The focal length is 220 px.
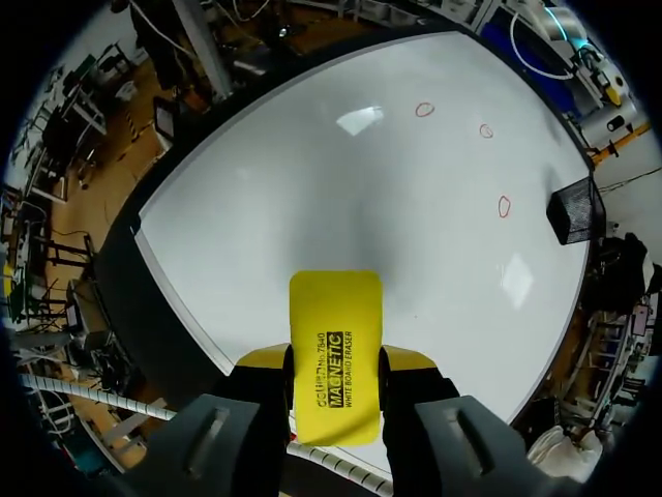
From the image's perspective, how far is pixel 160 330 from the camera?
17.6cm

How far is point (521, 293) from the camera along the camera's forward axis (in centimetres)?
20.0

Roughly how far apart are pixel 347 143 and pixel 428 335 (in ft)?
0.70

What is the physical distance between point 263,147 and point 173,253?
15.1cm

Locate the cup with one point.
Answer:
(576, 210)

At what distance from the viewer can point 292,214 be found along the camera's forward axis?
199 mm

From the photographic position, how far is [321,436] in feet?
0.28

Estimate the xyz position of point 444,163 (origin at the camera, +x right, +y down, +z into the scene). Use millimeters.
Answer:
(125, -104, 215)

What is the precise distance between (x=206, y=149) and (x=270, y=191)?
0.361 ft

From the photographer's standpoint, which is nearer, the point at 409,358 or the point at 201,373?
the point at 409,358

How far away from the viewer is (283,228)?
19.7 centimetres

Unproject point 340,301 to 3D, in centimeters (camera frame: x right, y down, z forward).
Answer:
(0.2, 2.2, 10.0)

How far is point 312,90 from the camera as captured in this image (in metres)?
0.22

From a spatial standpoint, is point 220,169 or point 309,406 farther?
point 220,169

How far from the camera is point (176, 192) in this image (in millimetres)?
197

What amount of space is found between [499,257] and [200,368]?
355mm

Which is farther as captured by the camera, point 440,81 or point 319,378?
point 440,81

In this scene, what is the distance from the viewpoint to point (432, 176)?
0.21m

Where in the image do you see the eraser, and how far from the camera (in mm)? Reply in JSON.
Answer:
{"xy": [333, 343], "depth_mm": 94}
